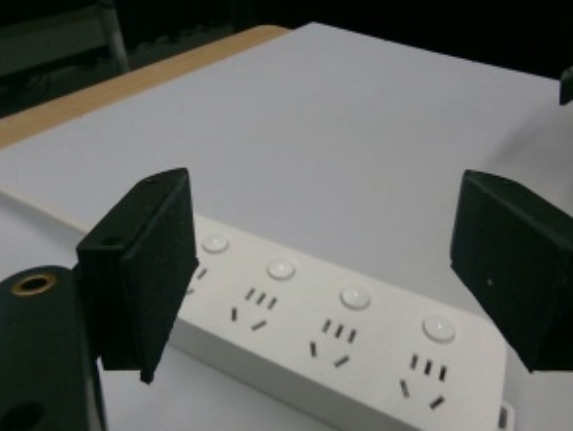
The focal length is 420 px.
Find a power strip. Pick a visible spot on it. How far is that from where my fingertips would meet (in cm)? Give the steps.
Where the fingertips would meet: pixel (313, 200), depth ≈ 10.8 cm
Power strip: pixel (371, 355), depth ≈ 19.3 cm
Forward = object depth − fingertip depth = 19.3 − 10.8 = 8.5 cm
Right of the fingertips ≈ 3.0 cm
Down from the fingertips ≈ 6.7 cm
Distance = √(forward² + right² + down²) = √(8.5² + 3.0² + 6.7²) = 11.2 cm
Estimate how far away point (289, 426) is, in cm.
19.8
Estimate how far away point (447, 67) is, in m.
0.545
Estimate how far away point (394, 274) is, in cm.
27.1
